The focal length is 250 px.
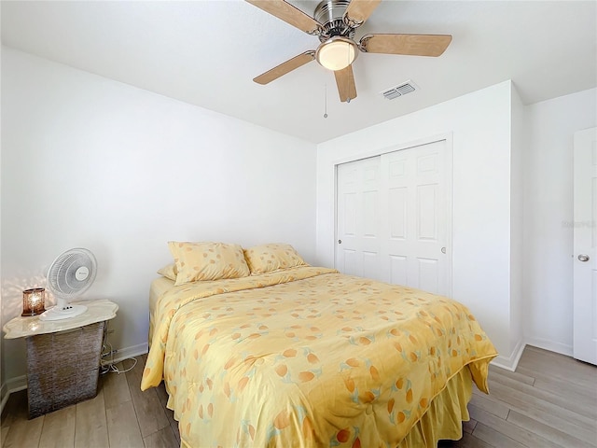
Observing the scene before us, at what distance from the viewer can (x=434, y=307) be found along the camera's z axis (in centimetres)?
149

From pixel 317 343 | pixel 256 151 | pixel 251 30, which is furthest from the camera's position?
pixel 256 151

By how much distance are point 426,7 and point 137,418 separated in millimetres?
3007

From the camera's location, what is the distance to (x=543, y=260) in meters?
2.60

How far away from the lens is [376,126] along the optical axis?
3197 millimetres

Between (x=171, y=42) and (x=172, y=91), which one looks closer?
(x=171, y=42)

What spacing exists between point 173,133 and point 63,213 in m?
1.16

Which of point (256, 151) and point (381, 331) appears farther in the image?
point (256, 151)

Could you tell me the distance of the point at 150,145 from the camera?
95.3 inches

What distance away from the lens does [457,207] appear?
2.52m

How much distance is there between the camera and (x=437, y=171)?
2.71 metres

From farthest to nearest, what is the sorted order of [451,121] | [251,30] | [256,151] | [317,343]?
1. [256,151]
2. [451,121]
3. [251,30]
4. [317,343]

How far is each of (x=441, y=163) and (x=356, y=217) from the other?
4.00ft

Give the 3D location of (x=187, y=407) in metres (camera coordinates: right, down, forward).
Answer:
(-0.51, 0.85, 1.17)

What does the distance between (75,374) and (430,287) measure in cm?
314

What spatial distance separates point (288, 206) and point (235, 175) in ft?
2.92

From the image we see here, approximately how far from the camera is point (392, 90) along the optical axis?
236cm

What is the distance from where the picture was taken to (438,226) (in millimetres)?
2689

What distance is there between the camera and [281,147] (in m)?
3.47

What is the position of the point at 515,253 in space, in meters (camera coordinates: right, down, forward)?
(2.00, 0.27, 2.33)

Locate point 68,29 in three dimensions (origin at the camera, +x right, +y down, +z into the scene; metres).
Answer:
(-1.51, -1.28, 1.66)

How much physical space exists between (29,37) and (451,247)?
12.5ft

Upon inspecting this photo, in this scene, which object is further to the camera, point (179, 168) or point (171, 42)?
point (179, 168)
